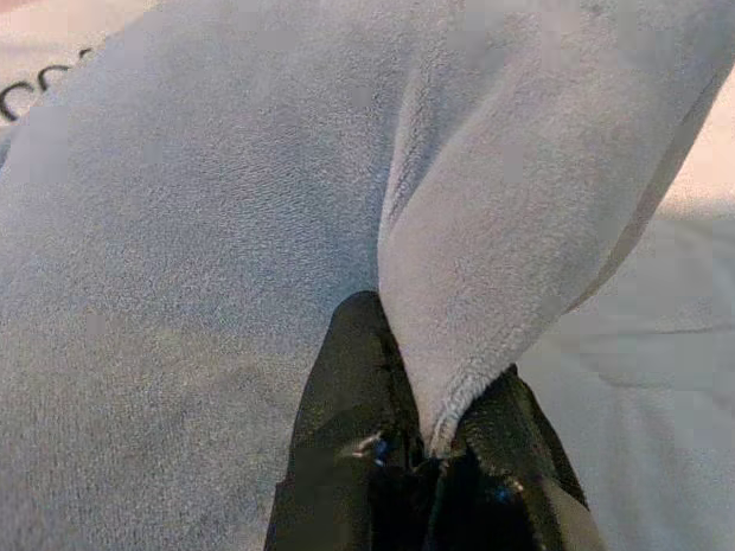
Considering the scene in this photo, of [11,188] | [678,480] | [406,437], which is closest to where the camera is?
[406,437]

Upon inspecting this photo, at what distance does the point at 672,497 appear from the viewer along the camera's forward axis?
0.20 metres

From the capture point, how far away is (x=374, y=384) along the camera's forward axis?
0.06m

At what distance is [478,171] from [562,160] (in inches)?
0.50

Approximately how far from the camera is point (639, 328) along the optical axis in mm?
258

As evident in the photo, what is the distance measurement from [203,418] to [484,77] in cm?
8.2

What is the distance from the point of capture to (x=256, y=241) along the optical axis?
0.10 m

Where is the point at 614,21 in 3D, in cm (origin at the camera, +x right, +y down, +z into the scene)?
(4.5, -4.6, 8.6)

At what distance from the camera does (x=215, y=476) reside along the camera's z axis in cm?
8.1

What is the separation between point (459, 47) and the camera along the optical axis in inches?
3.75

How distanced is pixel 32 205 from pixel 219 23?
0.06 m

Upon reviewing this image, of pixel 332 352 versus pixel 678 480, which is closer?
pixel 332 352

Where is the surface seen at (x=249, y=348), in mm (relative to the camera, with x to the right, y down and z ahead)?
(-23, 15, 95)

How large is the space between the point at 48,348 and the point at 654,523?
0.740ft

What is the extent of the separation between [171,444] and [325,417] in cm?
3.7

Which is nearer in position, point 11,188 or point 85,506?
point 85,506

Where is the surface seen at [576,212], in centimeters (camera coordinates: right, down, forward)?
(3.0, -0.9, 6.7)

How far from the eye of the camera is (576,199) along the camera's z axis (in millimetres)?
68

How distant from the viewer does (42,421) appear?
8.4 cm

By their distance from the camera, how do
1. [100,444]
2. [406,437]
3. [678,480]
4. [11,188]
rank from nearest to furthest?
1. [406,437]
2. [100,444]
3. [11,188]
4. [678,480]

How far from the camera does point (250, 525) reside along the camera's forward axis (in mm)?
78

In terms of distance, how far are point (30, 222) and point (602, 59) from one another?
0.401ft
